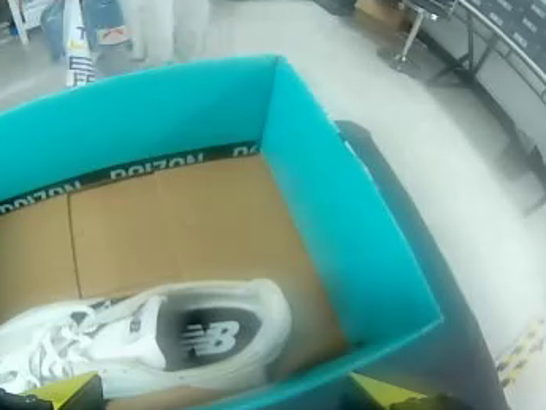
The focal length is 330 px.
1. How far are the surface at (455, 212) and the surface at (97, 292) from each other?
approx. 1.697 metres
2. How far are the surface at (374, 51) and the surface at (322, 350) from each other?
approx. 2.491 metres
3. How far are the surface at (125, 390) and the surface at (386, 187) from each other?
approx. 0.409 metres
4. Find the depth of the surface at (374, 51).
approx. 2.287 metres
